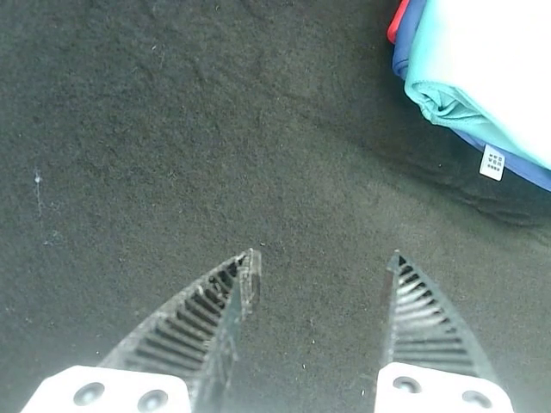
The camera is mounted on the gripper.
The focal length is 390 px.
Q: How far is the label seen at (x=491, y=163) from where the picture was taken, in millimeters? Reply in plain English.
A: The distance from the camera to the label seen at (x=491, y=163) is 234 mm.
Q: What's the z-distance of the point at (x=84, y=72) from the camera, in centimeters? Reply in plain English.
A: The range from the camera to the point at (x=84, y=72) is 22.4 cm.
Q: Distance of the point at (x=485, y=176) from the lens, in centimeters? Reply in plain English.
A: In camera coordinates, the point at (x=485, y=176) has a depth of 26.0 cm.
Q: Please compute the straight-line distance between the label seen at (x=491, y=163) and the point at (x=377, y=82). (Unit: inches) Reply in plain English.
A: The distance of the label seen at (x=491, y=163) from the point at (x=377, y=82) is about 3.3 in.
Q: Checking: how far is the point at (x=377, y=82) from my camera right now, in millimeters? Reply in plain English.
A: From the viewpoint of this photo, the point at (x=377, y=82) is 253 mm away.
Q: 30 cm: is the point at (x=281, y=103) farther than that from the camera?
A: no
